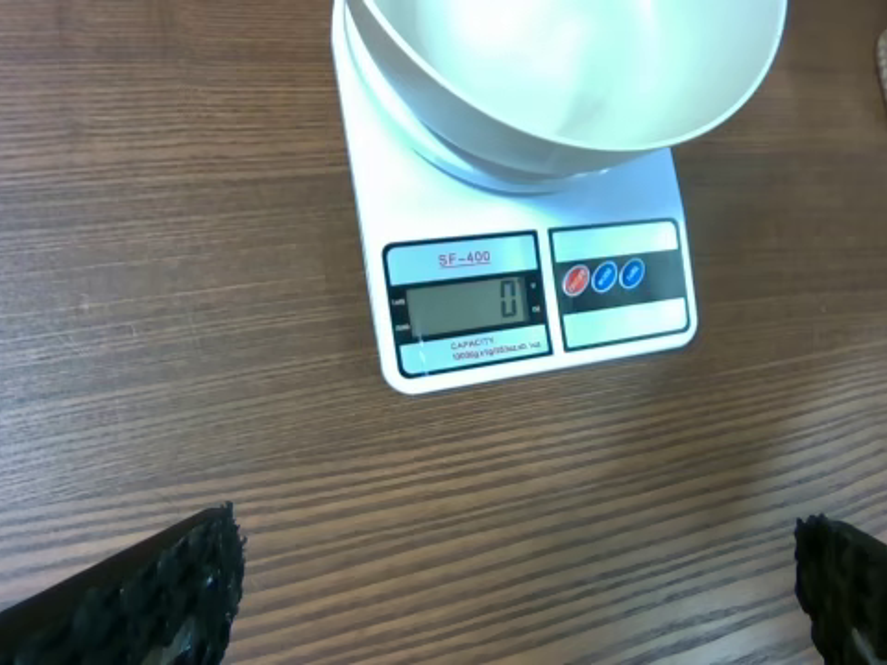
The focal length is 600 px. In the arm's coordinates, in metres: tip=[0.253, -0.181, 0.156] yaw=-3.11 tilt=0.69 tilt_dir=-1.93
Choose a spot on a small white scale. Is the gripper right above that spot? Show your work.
Small white scale: pixel (529, 274)
Where the gripper would land: (409, 479)
Offset right in the image ≈ 0.045 m
Offset up in the image ≈ 0.089 m
Image right, in the arm's axes = (cos(yaw), sin(yaw)) = (cos(-3.11), sin(-3.11)) = (-1.000, -0.032)
Image up, in the arm's axes = (-sin(yaw), cos(yaw)) = (0.032, -1.000)
Move = offset right · image right + offset up · image up = 0.045 · (-1.000, -0.032) + 0.089 · (0.032, -1.000) = (-0.042, -0.090) m
Goal = tip + move = (0.253, -0.181) + (-0.042, -0.090) = (0.211, -0.271) m
Length of the move = √((-0.042)² + (-0.090)²) = 0.099 m
Lined up (within 0.02 m)? 0.099 ≥ 0.02, so no
